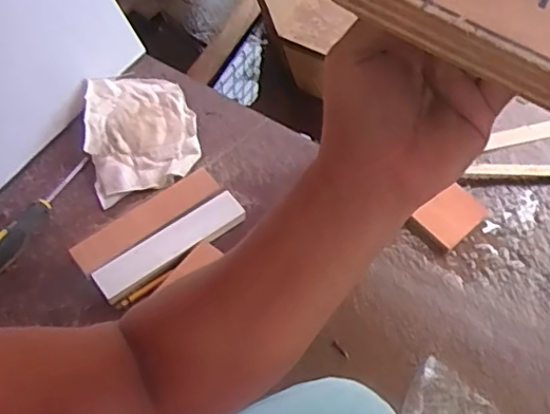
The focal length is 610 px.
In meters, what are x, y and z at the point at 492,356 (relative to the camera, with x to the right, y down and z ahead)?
(0.381, 0.262, 1.072)

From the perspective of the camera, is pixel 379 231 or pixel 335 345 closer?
pixel 379 231

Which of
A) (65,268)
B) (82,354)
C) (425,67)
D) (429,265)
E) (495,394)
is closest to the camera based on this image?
(425,67)

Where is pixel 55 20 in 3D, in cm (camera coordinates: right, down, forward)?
(-31.1, -26.4, 86.5)

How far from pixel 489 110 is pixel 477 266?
885 mm

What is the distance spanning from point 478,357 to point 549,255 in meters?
0.260

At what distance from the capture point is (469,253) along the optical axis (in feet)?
3.829

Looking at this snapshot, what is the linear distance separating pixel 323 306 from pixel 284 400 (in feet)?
1.206

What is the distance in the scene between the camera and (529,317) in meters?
1.101

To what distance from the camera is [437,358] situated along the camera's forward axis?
3.502 ft

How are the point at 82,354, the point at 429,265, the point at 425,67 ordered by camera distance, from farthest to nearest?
the point at 429,265 → the point at 82,354 → the point at 425,67

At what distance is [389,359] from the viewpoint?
1.055 m

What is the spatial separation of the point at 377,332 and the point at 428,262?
0.178m

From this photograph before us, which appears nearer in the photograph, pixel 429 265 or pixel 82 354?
pixel 82 354

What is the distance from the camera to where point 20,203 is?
796mm

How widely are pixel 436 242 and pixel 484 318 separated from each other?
0.165 meters

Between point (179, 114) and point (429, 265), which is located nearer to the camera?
point (179, 114)

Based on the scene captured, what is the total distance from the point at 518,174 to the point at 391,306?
0.415m

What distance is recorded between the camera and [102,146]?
0.828 metres

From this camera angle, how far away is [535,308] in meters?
1.111

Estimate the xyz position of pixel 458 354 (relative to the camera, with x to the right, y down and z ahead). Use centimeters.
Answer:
(32.3, 25.9, 107.5)

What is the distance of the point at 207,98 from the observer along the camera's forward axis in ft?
3.013

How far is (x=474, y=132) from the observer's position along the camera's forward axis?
32.6cm
